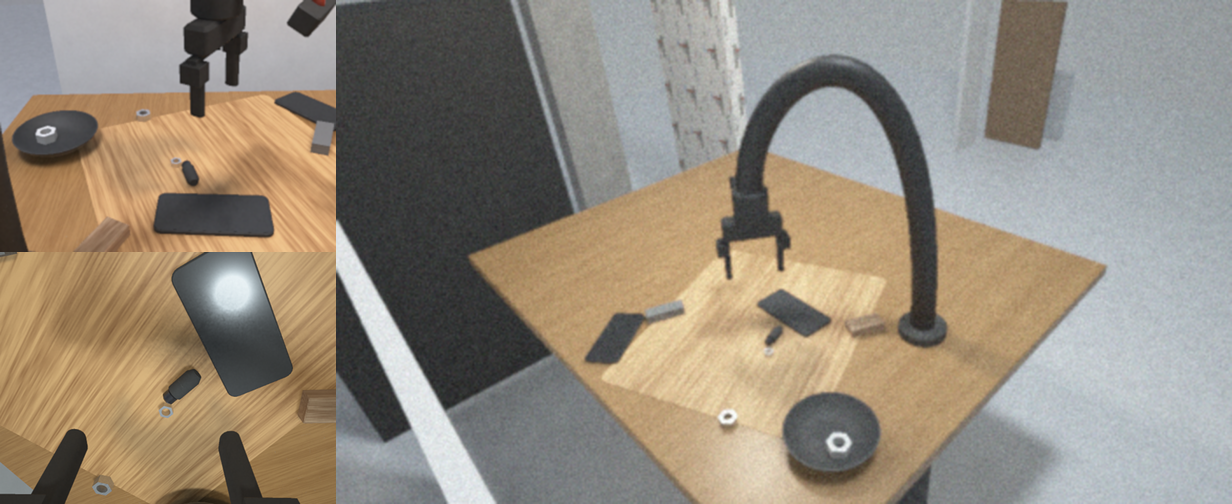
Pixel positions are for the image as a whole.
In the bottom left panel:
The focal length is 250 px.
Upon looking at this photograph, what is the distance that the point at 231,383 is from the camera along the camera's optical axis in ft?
0.915

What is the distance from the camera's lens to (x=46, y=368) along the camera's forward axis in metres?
0.291

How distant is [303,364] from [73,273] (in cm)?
25.7

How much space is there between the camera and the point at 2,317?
26.6cm

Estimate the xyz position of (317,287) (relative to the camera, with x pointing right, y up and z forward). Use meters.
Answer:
(0.142, 0.086, 0.236)

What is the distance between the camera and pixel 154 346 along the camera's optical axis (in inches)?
10.71

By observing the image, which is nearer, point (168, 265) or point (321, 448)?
point (168, 265)

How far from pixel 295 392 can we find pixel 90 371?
0.240 meters

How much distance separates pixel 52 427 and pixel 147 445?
0.426 feet

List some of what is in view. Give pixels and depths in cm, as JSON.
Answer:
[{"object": "nut", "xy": [165, 413], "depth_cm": 30.8}, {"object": "block", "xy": [318, 406], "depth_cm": 27.5}, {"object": "plug", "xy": [182, 386], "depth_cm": 27.1}, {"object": "phone", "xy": [233, 319], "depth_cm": 24.6}]

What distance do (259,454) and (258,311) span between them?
0.195m

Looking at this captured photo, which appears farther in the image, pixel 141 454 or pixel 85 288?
pixel 141 454

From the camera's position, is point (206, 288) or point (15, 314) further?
point (15, 314)

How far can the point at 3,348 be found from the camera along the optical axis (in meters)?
0.283

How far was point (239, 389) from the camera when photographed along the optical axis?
28.2 cm

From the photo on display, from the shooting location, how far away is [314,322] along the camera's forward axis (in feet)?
0.824

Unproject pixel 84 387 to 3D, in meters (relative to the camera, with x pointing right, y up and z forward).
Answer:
(-0.102, -0.011, 0.301)

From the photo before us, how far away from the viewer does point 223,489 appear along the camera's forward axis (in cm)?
37.3
